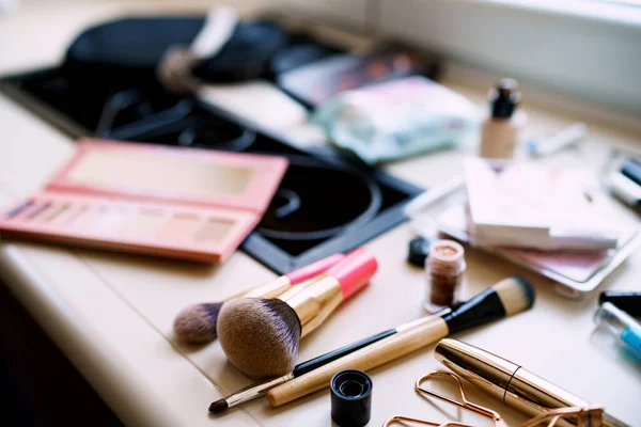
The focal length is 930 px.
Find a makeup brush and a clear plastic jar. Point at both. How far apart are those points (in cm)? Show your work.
Makeup brush: at (415, 336), depth ≈ 50.3 cm
Clear plastic jar: at (443, 274), depth ≈ 52.1 cm
Difference across the image ≈ 3.7 cm
Depth difference = 52.1 − 50.3 = 1.8 cm
Straight-line distance = √(difference across the image² + depth difference²) = √(3.7² + 1.8²) = 4.1 cm
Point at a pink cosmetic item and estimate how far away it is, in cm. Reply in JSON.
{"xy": [208, 313], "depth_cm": 51.7}
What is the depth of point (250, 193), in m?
0.631
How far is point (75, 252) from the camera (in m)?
0.590
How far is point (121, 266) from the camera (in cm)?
57.6
